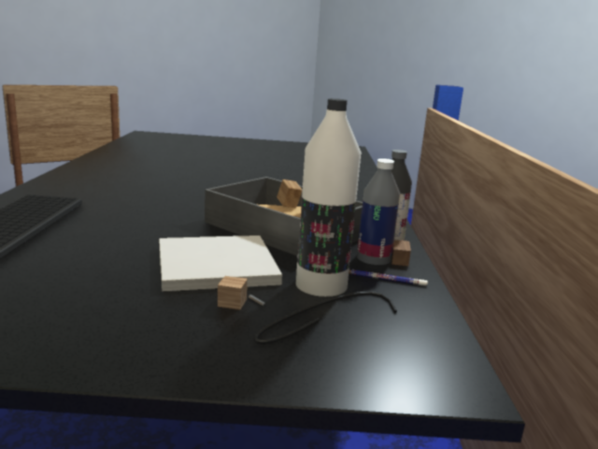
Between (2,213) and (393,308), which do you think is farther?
(2,213)

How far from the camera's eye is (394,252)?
1014 mm

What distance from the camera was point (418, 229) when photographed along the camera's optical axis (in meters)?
2.25

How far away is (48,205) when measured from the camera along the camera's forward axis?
117.1cm

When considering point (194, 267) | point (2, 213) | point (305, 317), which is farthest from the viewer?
point (2, 213)

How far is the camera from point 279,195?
1198 mm

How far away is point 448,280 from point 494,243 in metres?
0.41

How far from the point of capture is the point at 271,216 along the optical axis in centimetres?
105.3

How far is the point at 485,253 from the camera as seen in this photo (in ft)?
4.71

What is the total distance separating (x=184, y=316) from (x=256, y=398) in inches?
8.46

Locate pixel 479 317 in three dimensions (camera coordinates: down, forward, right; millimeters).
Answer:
(253, 1446, 492)

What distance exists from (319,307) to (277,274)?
0.10 meters

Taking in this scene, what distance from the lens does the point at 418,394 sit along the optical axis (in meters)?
0.64

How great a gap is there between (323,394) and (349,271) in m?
0.36

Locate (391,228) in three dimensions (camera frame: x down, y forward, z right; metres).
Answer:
(0.008, 0.999, 0.173)

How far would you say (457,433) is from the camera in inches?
23.81

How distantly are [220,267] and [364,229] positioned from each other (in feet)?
0.94

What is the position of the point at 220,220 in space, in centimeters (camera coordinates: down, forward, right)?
(-0.9, 115.0, -16.9)

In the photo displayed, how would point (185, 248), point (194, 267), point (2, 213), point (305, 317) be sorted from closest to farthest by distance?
point (305, 317), point (194, 267), point (185, 248), point (2, 213)

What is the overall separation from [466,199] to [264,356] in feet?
3.67

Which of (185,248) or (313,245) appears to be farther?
(185,248)

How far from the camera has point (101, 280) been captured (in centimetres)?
87.2
